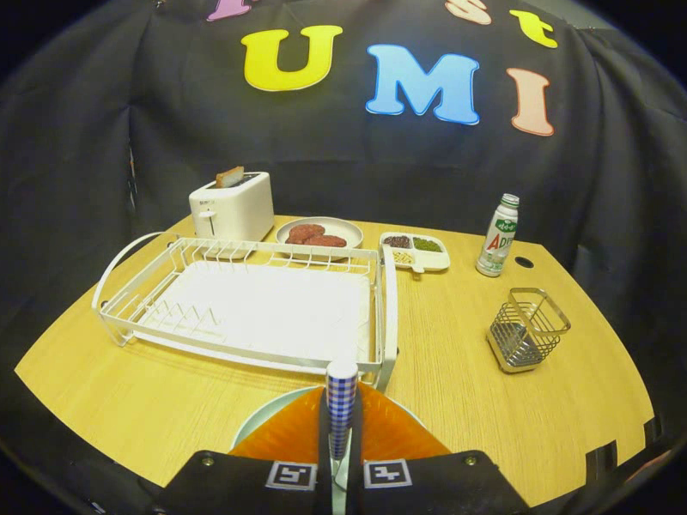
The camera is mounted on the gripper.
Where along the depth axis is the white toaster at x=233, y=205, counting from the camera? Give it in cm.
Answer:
50.1 cm
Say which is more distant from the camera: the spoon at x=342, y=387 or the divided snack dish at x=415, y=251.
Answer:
the divided snack dish
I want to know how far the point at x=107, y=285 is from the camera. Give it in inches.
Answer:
18.0 in
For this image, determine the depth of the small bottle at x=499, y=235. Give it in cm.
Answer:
50.4 cm
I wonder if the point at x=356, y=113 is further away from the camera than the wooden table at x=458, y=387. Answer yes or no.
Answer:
yes
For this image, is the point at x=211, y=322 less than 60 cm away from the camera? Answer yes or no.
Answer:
yes
